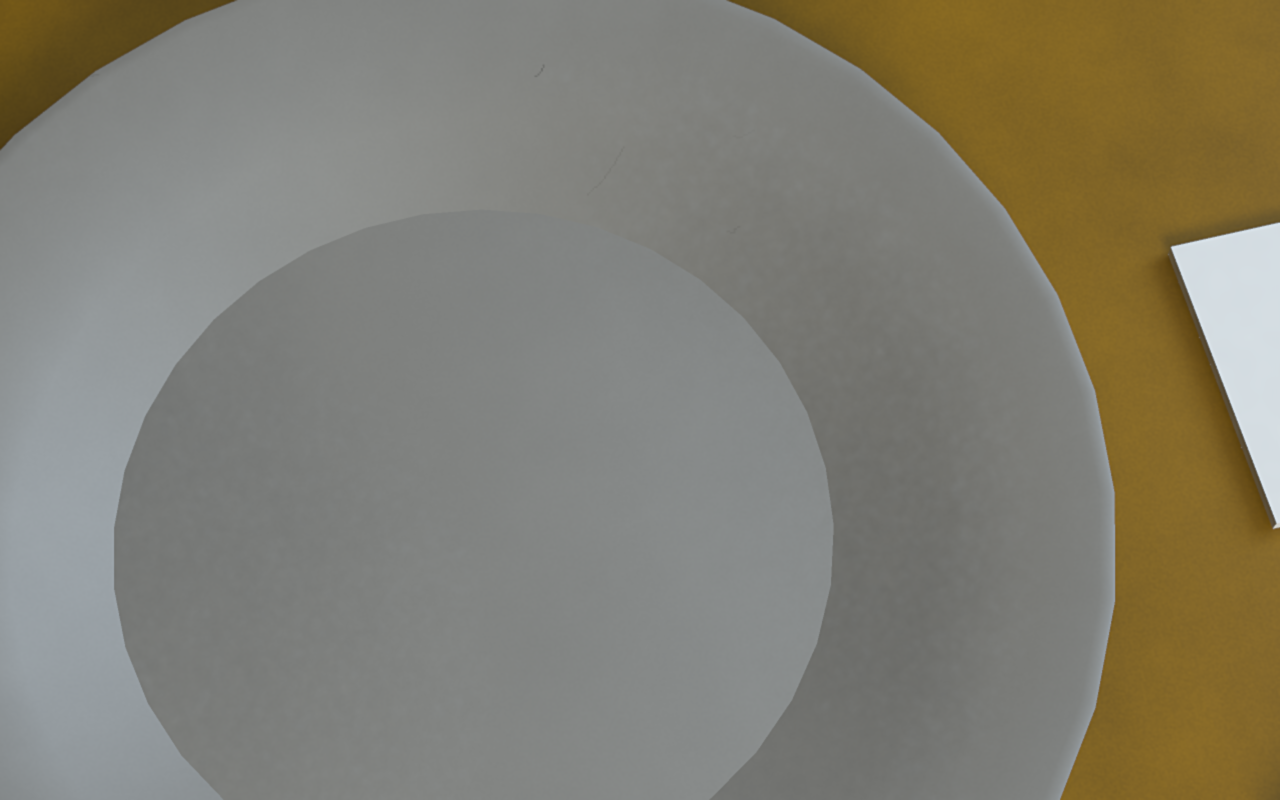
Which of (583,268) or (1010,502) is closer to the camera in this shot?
(1010,502)

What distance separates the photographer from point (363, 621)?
0.448 meters

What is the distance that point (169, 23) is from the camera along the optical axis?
1.668 ft

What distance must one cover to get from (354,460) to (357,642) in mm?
39

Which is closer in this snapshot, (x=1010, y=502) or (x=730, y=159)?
(x=1010, y=502)

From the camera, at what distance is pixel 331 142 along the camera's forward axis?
0.485 m

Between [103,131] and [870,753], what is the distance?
20.6 cm

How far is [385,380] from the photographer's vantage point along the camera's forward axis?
18.48 inches

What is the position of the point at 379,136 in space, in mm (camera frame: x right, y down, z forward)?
(-56, -57, 486)

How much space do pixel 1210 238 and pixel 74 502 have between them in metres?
0.246

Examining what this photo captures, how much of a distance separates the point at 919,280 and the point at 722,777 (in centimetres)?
11.1

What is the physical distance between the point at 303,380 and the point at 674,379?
0.254 feet

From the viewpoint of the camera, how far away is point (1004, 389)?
1.495ft

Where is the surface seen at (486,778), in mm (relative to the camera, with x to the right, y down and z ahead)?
(-30, 73, 436)

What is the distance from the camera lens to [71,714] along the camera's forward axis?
1.430 feet

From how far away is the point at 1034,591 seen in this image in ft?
1.437

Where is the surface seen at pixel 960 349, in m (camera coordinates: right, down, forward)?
(0.066, -0.010, 0.461)

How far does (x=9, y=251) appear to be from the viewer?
0.466 meters

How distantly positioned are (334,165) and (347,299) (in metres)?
0.030

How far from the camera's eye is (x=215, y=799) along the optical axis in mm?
433
